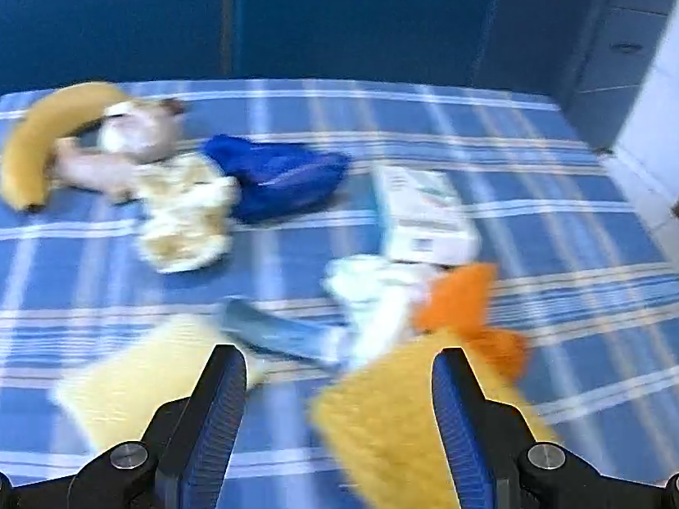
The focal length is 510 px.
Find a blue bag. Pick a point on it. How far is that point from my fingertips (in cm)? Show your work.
Where the fingertips would meet: pixel (342, 359), depth ≈ 13.1 cm
Blue bag: pixel (281, 176), depth ≈ 30.2 cm
Ahead = object depth − fingertip depth = 30.2 − 13.1 = 17.1 cm
Right of the fingertips ≈ -3.7 cm
Down from the fingertips ≈ -6.6 cm
Straight-line distance = √(ahead² + right² + down²) = √(17.1² + (-3.7)² + (-6.6)²) = 18.7 cm
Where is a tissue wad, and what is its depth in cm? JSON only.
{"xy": [183, 216], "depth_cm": 25.6}
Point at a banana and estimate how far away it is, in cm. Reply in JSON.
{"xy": [43, 142], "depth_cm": 31.0}
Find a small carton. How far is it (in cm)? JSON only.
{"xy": [420, 209], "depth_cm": 28.8}
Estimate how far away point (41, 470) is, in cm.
18.1
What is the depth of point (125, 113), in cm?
32.3
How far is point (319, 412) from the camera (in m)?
0.17
